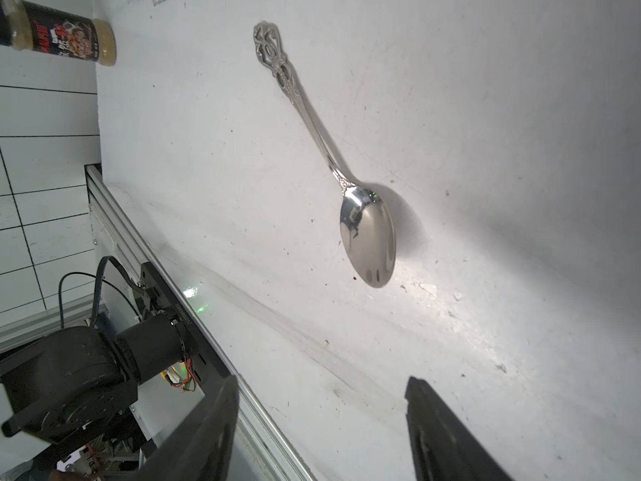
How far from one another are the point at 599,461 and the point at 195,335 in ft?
1.13

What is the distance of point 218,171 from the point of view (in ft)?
0.76

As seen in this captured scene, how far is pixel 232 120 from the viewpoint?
0.21 meters

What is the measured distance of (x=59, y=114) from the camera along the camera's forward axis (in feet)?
1.24

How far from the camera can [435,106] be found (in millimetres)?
122

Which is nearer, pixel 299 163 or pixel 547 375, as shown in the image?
pixel 547 375

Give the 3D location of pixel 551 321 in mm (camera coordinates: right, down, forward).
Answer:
(100, 32, 116)

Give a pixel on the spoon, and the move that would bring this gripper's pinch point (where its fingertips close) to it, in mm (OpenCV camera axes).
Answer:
(322, 146), offset (0, -103, 64)

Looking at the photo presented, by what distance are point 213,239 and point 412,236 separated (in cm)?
19.4

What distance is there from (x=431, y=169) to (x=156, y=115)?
275 mm

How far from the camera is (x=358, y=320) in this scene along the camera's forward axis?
7.07 inches

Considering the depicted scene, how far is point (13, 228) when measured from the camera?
1.369 feet

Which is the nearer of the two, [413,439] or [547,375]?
[413,439]

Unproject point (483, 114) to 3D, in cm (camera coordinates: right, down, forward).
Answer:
(6.8, -4.9, 11.2)

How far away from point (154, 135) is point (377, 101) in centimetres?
25.5

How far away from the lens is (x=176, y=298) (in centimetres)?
34.9

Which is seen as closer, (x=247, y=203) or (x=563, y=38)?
(x=563, y=38)

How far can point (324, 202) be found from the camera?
17.3cm

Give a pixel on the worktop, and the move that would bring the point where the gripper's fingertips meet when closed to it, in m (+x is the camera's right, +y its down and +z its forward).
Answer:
(531, 208), offset (0.086, -0.063, 0.015)
